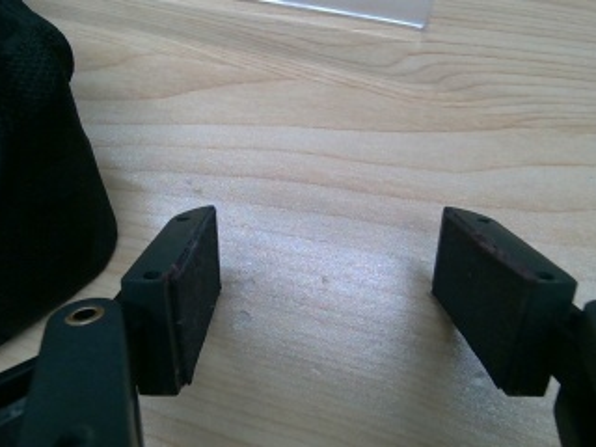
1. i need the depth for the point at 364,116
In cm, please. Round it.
14 cm
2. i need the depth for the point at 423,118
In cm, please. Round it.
14 cm
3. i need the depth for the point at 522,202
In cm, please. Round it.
12 cm
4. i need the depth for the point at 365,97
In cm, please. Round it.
14 cm
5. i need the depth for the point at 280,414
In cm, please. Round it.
9 cm
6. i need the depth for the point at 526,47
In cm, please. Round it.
15 cm
